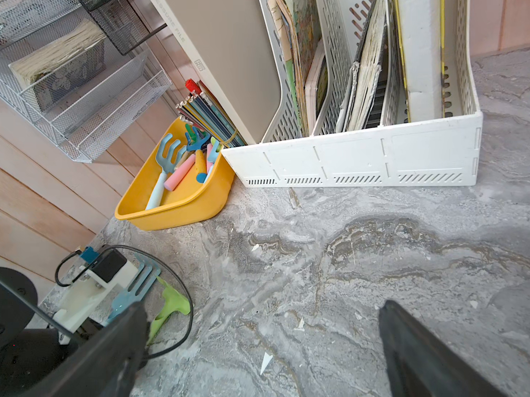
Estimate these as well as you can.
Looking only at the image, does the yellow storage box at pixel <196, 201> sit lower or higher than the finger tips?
Higher

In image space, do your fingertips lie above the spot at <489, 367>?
Yes

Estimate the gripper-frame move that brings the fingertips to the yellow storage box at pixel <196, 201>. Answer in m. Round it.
0.12 metres to the left, 0.12 metres down, 0.28 metres forward

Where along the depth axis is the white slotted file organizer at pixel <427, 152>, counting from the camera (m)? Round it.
Approximately 0.26 metres

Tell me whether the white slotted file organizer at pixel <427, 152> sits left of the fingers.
No

